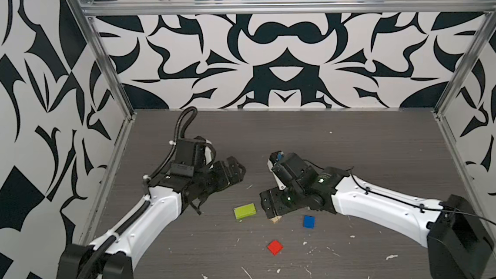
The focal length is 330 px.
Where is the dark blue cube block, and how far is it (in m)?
(310, 222), 0.949 m
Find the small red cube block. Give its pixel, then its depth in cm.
(275, 247), 89.6 cm
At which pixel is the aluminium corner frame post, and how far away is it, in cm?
(117, 83), 116.8 cm
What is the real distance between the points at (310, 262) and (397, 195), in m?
0.414
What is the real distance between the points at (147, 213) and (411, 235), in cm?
42.5
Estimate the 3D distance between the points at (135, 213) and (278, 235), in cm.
48.8
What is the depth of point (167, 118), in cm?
126.9
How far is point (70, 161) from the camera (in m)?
0.944
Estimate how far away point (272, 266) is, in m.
0.877
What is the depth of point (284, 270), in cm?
86.5
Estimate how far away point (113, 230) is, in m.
0.492
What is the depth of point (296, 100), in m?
1.250
